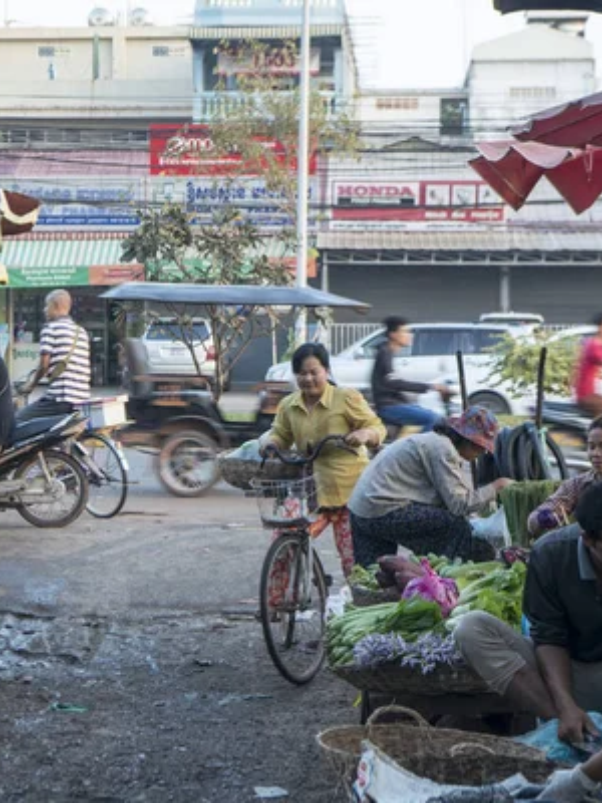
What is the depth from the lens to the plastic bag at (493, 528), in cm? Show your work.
Opposite edges: (493, 511), (503, 549)
Physical size across the line of sight: about 21.9 cm
Apparent size = sqrt((503 - 493)^2 + (549 - 511)^2) = 39 px
Focal length: about 1440 px
Depth = focal length * physical size / apparent size = 1440 * 21.9 / 39 = 808.6 cm
